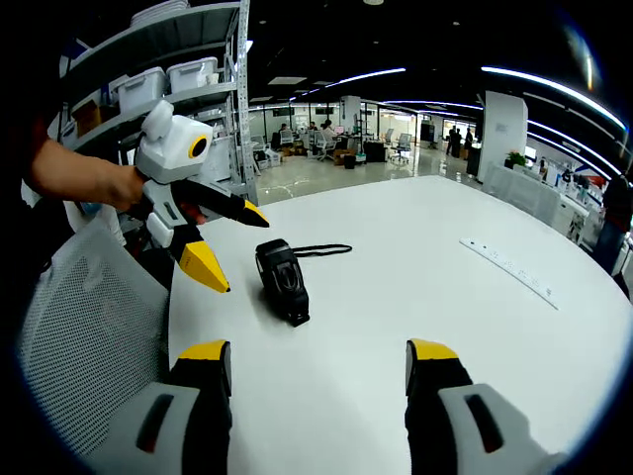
> Quick one: pixel (x=168, y=143) nearer the lens than pixel (x=452, y=192)? Format: JSON
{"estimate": true}
> Is pixel (x=376, y=250) at a shallower depth than pixel (x=368, y=124)? Format: JSON
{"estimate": true}
> distance camera pixel (x=423, y=109)
Answer in cm. Format: JSON
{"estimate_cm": 498.1}
> Pixel (x=368, y=124) from pixel (x=209, y=260), distance (cm)? Format: JSON
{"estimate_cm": 646.5}
> Tell me the distance from the camera to pixel (x=209, y=260). Answer in cm. Format: JSON
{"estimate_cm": 14.3}
> How much is the distance from pixel (x=423, y=109) to pixel (x=452, y=192) (cm)? Format: JSON
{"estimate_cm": 650.2}
> Give the depth of pixel (x=196, y=185) relative to the camera. Answer in cm. Format: JSON
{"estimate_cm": 21.0}
